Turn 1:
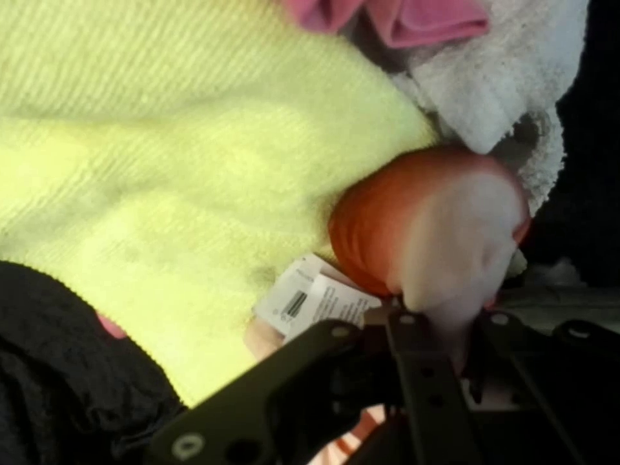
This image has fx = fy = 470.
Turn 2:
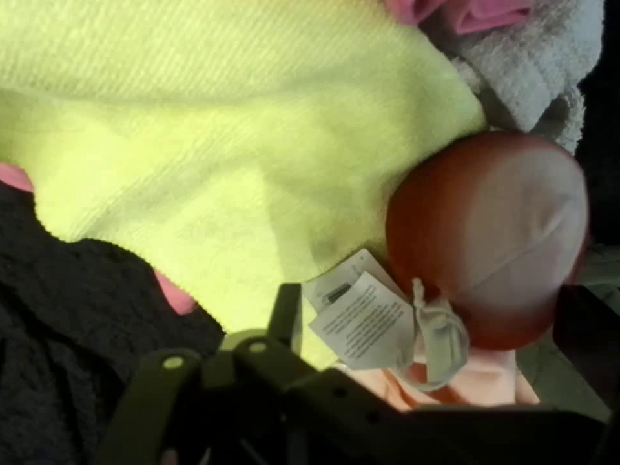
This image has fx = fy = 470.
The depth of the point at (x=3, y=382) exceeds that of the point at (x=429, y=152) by 23 centimetres.
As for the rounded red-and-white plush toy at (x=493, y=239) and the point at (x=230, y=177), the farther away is the point at (x=230, y=177).
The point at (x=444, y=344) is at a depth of 14 centimetres.
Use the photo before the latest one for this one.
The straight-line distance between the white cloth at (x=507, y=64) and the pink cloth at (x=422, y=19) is 3 centimetres.
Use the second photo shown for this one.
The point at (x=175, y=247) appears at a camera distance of 19 centimetres.
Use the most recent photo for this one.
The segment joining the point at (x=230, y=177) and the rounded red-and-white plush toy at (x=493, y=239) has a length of 9 centimetres.
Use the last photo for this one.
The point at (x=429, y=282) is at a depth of 15 centimetres.
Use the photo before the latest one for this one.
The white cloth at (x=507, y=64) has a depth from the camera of 12 centimetres.
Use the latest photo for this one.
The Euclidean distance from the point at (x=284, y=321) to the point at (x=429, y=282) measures 5 centimetres.
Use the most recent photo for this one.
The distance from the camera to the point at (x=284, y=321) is 13 centimetres.
